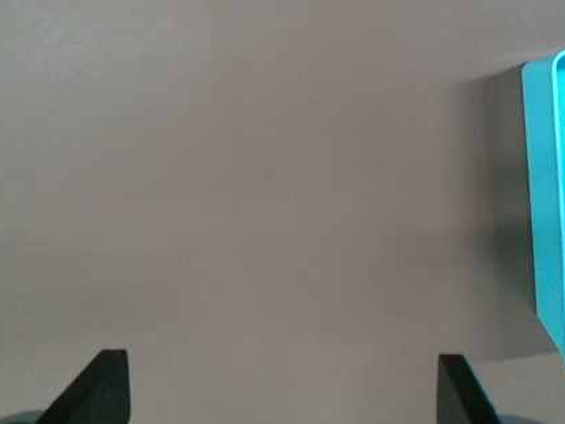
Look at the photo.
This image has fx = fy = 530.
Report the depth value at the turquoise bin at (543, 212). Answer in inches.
20.8 inches

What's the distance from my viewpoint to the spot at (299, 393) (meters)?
0.653 meters

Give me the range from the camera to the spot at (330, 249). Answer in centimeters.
60.0 centimeters

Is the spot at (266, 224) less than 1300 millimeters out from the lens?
yep

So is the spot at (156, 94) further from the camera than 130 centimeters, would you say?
nope

